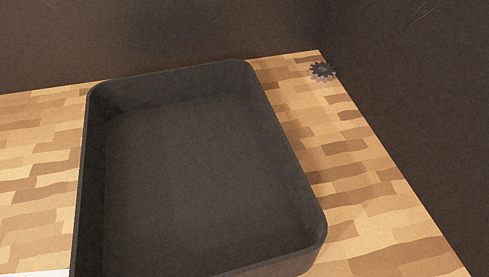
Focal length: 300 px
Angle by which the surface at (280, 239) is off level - 0°
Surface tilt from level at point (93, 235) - 90°
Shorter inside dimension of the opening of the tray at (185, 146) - 23 centimeters
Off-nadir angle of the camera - 40°
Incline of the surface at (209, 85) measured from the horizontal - 90°
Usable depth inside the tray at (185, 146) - 6 centimeters
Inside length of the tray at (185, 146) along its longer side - 31 centimeters
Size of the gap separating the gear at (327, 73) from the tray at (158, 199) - 12 centimeters
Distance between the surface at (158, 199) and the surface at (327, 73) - 36 centimeters
